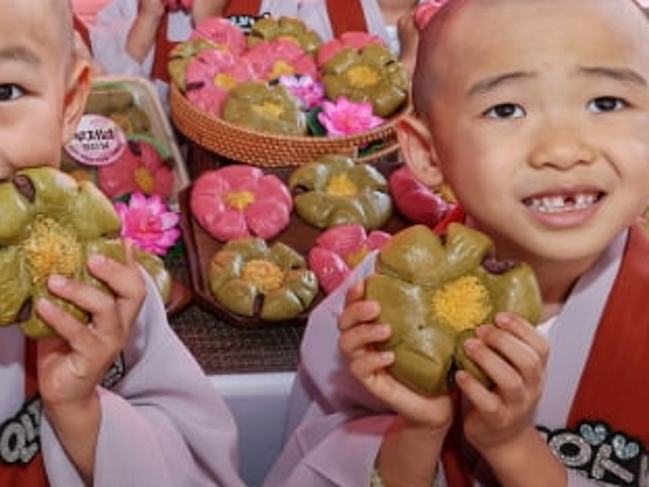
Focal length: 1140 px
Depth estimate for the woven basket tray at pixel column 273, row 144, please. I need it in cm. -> The camera is 113.3cm from the woven basket tray at pixel column 273, row 144.
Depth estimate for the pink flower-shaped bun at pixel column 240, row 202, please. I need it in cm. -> The camera is 102.7cm from the pink flower-shaped bun at pixel column 240, row 202.
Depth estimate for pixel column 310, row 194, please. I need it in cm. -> The camera is 105.1cm from pixel column 310, row 194.
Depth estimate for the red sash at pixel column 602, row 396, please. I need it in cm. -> The camera is 73.2cm from the red sash at pixel column 602, row 396.
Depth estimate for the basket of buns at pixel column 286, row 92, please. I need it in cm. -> The camera is 119.3cm from the basket of buns at pixel column 286, row 92.
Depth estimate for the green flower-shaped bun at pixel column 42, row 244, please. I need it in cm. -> The camera is 62.9cm from the green flower-shaped bun at pixel column 42, row 244.
